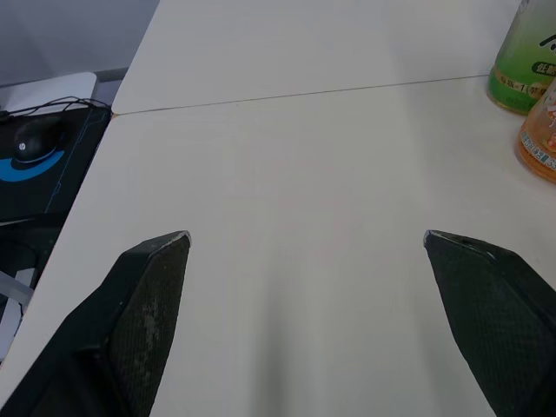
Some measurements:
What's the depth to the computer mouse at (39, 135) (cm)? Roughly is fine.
70
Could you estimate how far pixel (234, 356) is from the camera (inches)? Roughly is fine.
7
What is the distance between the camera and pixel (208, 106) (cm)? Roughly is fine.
32
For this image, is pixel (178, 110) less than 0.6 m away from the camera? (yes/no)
Yes.
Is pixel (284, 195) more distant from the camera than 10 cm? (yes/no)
Yes.
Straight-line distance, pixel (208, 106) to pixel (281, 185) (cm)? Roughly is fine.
13
